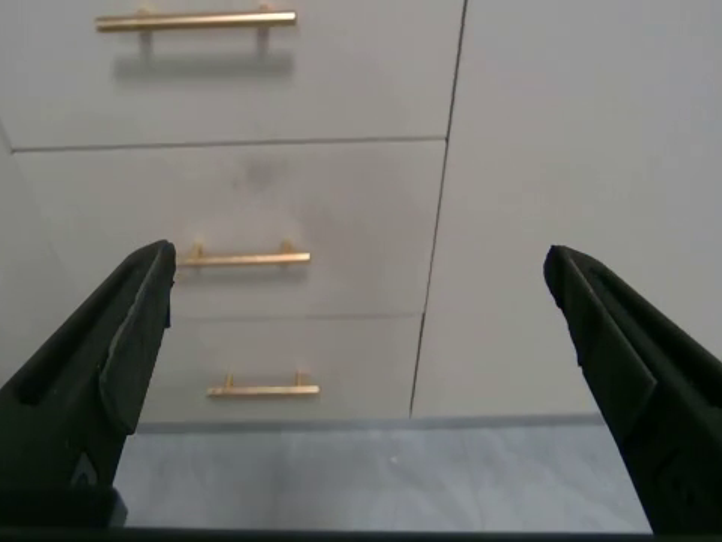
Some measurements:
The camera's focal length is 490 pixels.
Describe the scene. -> The view looks down along pale cabinetry with closed drawers and gold-toned bar handles, next to a plain pale panel. A grey floor runs along the bottom. Dark gripper fingers come in from the left and right edges.
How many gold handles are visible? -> Three.
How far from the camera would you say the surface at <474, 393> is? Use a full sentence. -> The scene depth at the surface at <474, 393> is 74.6 cm.
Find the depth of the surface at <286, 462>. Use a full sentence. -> The photo places the surface at <286, 462> at a depth of 78.2 cm.
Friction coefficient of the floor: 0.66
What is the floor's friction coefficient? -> 0.66
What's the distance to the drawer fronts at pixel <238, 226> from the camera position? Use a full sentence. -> The photo places the drawer fronts at pixel <238, 226> at a depth of 50.1 cm.
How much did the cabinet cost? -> Can't tell from the photo.
